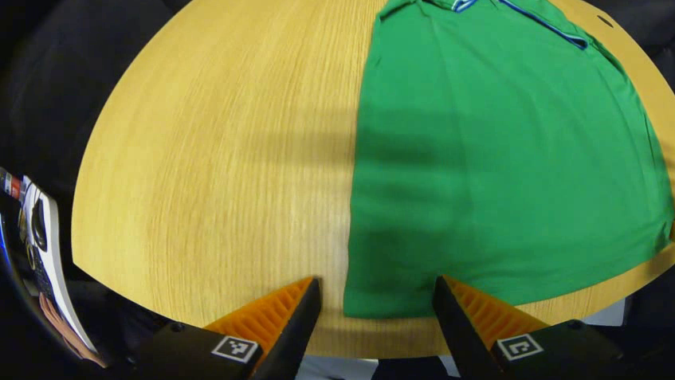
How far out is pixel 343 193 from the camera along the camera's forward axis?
0.165 metres

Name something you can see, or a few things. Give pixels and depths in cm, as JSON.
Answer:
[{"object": "wooden table", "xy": [215, 131], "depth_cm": 19.1}, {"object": "green polo shirt", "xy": [501, 146], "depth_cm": 15.5}]

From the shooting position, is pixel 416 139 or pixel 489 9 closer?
pixel 416 139

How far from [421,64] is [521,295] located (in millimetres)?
223

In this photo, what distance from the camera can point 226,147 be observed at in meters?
0.184

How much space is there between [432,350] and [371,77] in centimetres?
23.6

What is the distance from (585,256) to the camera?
118 mm

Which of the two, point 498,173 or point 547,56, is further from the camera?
point 547,56

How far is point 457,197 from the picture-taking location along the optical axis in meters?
0.151

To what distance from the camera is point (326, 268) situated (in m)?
0.153

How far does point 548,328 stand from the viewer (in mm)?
59

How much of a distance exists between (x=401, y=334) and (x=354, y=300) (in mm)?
41

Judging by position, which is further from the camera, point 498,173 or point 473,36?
point 473,36

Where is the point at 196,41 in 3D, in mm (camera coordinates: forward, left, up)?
(253, 207, 223)

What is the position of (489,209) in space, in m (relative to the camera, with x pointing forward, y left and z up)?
(0.145, -0.099, -0.015)

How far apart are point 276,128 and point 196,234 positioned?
10.9cm

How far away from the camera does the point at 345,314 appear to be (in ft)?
0.469

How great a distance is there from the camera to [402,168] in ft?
0.530
